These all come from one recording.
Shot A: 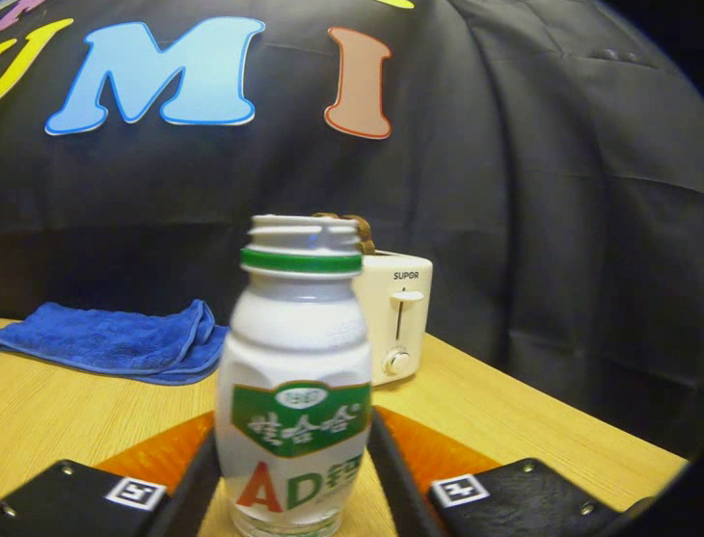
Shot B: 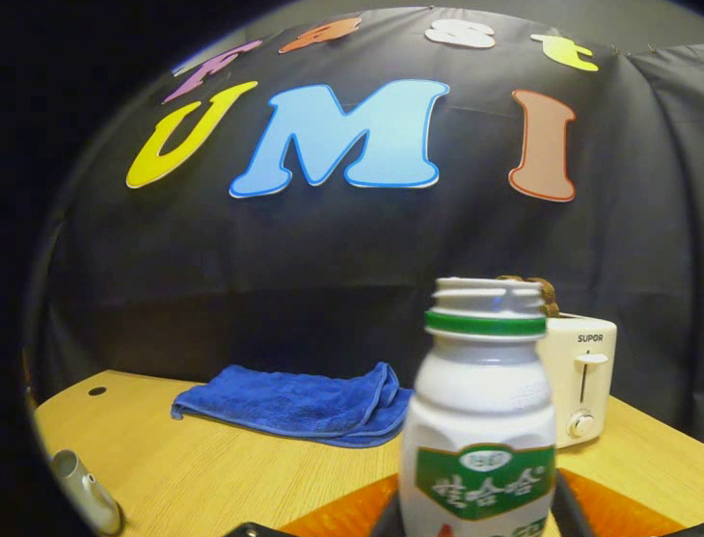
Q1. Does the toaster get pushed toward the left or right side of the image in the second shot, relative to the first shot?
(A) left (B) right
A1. B

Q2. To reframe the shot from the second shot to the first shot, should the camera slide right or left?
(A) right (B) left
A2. A

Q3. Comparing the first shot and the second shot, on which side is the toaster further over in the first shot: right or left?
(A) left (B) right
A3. A

